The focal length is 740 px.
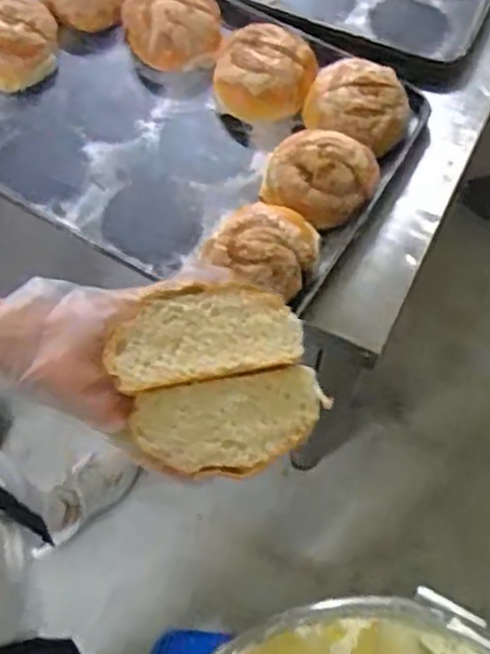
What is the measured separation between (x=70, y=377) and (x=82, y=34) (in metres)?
0.61

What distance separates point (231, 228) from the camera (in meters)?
0.79

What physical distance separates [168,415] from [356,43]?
648mm

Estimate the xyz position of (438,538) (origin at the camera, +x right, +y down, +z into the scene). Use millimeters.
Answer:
(363, 392, 1389)

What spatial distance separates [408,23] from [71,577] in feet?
3.57

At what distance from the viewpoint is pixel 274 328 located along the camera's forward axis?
496 mm

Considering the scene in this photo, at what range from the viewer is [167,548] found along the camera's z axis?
1.42 meters

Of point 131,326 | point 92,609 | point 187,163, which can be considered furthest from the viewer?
point 92,609

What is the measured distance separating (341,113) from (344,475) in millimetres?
799

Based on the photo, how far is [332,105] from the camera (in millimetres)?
853

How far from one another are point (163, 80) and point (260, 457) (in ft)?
1.95

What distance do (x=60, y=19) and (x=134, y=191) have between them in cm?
26.1

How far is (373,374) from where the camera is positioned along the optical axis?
1.52 m

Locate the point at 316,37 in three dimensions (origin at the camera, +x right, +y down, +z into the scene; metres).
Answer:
(0.091, -0.368, 0.925)

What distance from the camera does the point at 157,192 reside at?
868mm

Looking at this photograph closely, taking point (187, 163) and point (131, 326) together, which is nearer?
point (131, 326)

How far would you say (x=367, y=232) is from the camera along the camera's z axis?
806 millimetres

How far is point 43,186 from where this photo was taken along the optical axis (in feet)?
2.82

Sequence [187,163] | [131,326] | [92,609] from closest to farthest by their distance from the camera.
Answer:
[131,326], [187,163], [92,609]

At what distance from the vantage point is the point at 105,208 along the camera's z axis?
2.821 feet

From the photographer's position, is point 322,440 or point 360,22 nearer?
point 360,22

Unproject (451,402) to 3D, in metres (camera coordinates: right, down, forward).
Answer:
(0.419, 0.149, 1.488)

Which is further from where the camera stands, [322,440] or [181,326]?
[322,440]
